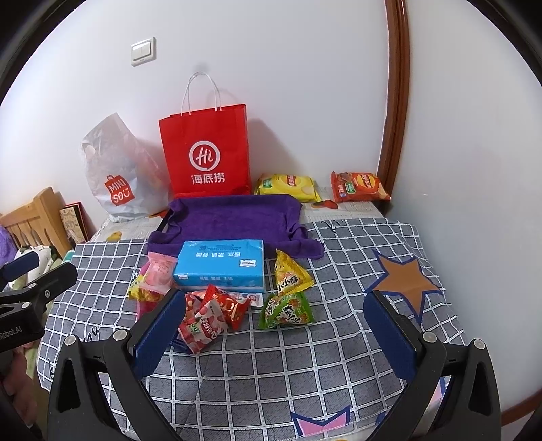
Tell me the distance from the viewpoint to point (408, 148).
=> 537mm.
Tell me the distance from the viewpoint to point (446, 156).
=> 380mm.
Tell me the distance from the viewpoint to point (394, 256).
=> 423mm.
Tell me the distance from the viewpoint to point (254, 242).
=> 379mm.
